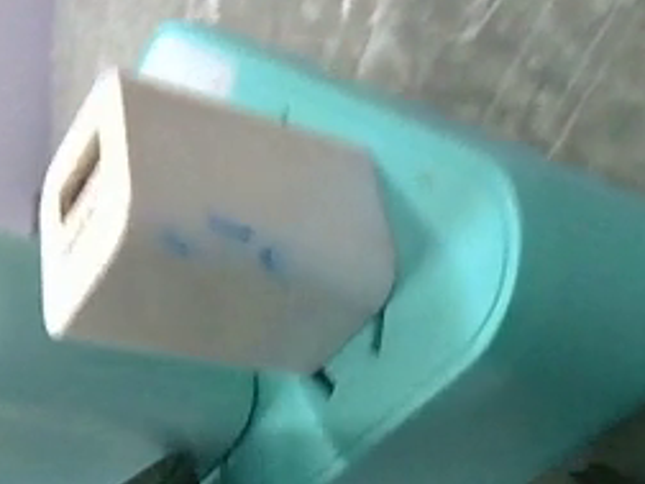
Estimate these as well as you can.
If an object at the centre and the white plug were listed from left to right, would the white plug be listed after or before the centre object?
Before
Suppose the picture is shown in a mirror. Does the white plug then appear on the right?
Yes
